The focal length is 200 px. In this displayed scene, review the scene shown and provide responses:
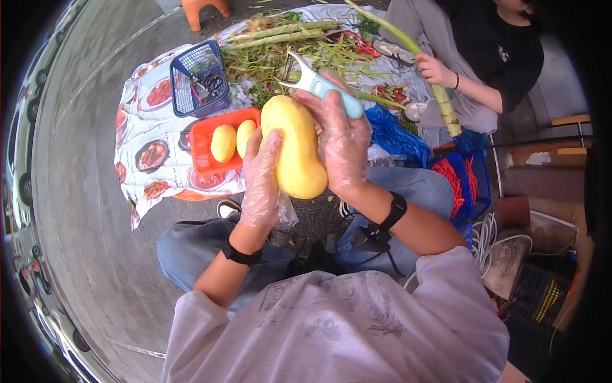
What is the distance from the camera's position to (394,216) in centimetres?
26.2

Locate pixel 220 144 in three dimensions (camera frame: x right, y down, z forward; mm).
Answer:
(-310, -184, 703)

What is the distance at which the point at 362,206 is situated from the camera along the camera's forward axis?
264 millimetres

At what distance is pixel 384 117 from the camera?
0.757 metres

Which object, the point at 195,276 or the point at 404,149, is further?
the point at 404,149

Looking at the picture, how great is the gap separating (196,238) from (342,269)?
0.350 meters

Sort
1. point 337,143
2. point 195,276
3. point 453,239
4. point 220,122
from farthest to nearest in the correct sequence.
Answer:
point 220,122 → point 195,276 → point 453,239 → point 337,143

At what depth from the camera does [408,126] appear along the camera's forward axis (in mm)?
802

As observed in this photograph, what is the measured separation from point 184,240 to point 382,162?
0.763 metres

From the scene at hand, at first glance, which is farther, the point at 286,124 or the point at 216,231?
the point at 216,231

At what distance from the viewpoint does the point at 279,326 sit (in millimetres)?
242

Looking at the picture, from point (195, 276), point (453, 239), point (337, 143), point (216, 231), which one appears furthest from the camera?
point (216, 231)

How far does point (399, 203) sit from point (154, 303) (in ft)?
4.270

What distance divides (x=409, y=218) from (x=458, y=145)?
0.913 meters

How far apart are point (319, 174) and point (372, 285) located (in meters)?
0.216

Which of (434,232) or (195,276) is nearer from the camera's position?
(434,232)

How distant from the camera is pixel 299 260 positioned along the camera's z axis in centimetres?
49.3

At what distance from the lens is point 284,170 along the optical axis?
0.260 metres

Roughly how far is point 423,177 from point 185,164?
87.5 cm

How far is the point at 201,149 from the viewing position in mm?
732

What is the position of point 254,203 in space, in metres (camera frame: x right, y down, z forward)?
(-0.064, 0.017, 0.271)

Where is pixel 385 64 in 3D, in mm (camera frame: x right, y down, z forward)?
(437, -652, 779)

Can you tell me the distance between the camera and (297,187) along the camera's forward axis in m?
0.264
